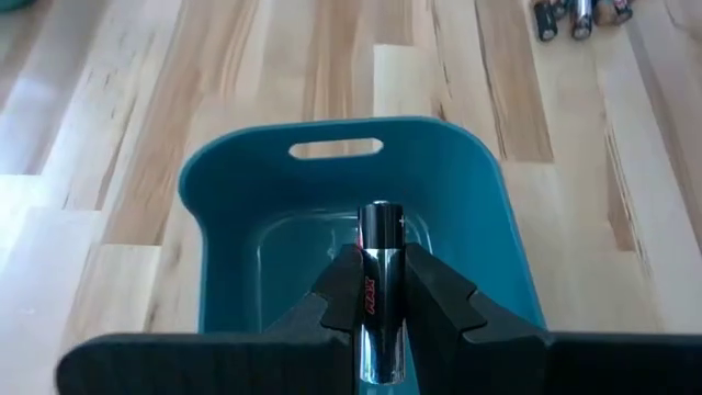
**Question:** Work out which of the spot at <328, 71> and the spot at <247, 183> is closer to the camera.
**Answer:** The spot at <247, 183>.

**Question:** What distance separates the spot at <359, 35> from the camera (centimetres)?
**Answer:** 29.1 cm.

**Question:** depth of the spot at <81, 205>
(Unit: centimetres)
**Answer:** 22.6 cm.

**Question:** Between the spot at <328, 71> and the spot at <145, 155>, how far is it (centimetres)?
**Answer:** 14.5 cm.

